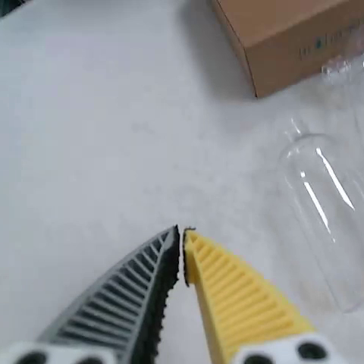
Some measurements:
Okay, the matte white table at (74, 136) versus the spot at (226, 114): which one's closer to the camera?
Should be the spot at (226, 114).

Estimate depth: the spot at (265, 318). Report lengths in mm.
About 87 millimeters from the camera.

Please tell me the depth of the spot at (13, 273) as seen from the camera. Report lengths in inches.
I'd estimate 11.1 inches.

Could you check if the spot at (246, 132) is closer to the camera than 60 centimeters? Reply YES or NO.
YES

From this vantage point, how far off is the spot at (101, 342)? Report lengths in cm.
About 8.1 centimeters.

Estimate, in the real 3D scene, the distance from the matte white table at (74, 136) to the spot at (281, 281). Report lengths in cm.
approx 22.7 centimeters

